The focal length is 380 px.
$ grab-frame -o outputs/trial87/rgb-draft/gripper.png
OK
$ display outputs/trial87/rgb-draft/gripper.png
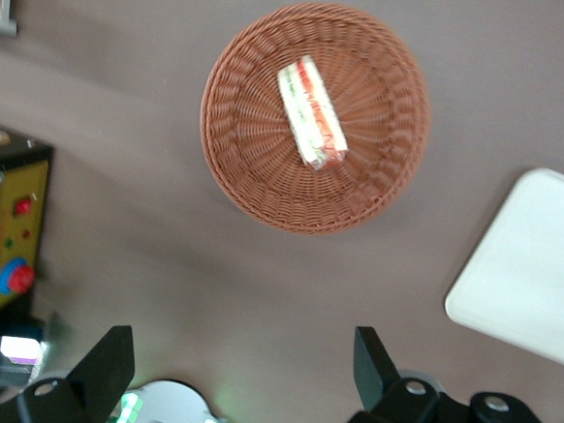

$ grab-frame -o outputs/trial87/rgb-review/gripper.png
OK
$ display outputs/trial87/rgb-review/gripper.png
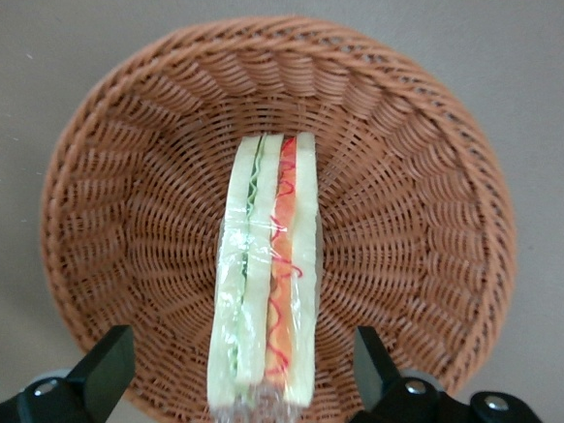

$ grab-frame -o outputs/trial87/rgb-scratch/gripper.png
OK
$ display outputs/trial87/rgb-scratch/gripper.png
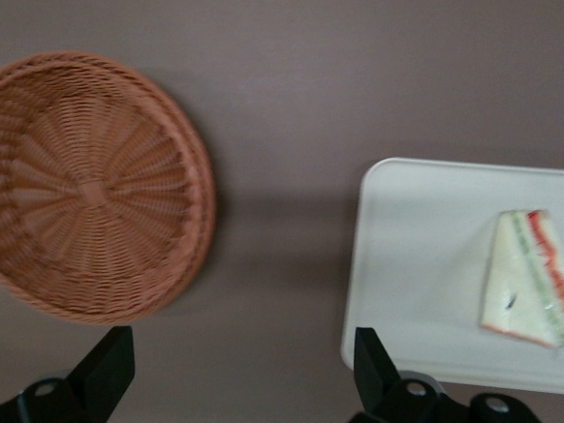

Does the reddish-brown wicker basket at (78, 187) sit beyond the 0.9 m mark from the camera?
no
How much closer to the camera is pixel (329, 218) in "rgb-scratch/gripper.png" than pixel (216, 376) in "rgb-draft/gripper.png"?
0.248 m
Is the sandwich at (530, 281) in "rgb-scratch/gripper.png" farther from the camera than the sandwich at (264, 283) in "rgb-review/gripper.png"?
yes
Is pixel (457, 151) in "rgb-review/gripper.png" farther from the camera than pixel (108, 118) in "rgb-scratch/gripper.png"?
no
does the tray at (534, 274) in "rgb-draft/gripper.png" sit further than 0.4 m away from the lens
yes
